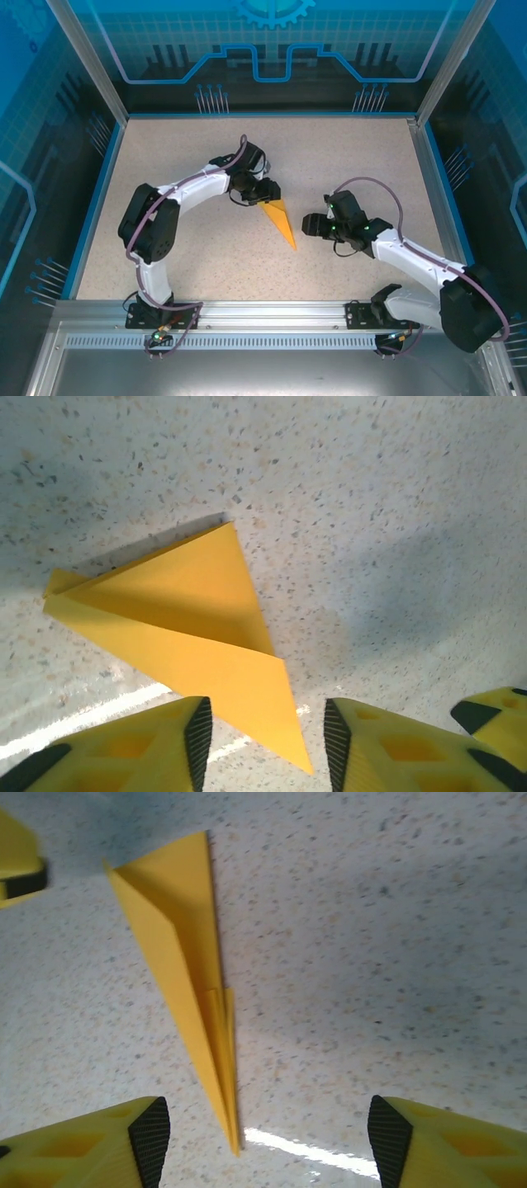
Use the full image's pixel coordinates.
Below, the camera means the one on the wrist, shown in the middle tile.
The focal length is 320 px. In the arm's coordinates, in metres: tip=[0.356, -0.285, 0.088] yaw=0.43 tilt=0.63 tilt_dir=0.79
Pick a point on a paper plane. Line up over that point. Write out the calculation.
Paper plane: pixel (189, 615)
Spot straight below the gripper: (182, 633)
Error right in the picture ≈ 0.004 m
Error up in the picture ≈ 0.008 m
Picture right, in the arm's axes = (cos(yaw), sin(yaw)) = (cos(0.43), sin(0.43)) = (0.909, 0.417)
Picture up, in the arm's axes = (-sin(yaw), cos(yaw)) = (-0.417, 0.909)
Move = error right * picture right + error up * picture up = 0.004 * (0.909, 0.417) + 0.008 * (-0.417, 0.909) = (0.000, 0.009) m
Goal = tip + move = (0.356, -0.285) + (0.000, 0.009) = (0.356, -0.276) m
Length of the move = sqrt(0.000^2 + 0.009^2) = 0.009 m
Lined up to begin with (within 0.02 m)? 0.009 < 0.02, so yes
